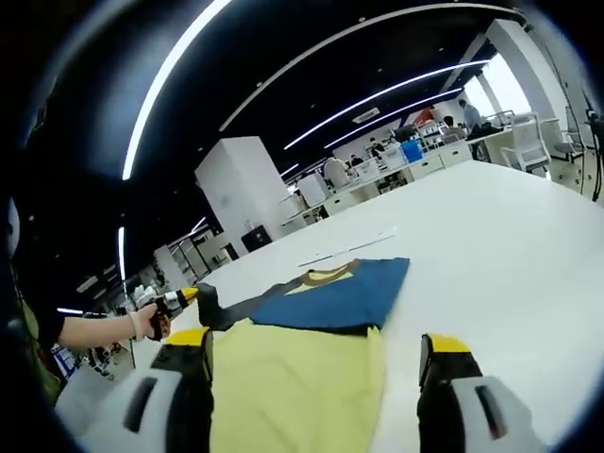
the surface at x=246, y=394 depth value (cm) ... 18
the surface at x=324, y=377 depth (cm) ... 17
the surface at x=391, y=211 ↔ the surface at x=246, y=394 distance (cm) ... 62
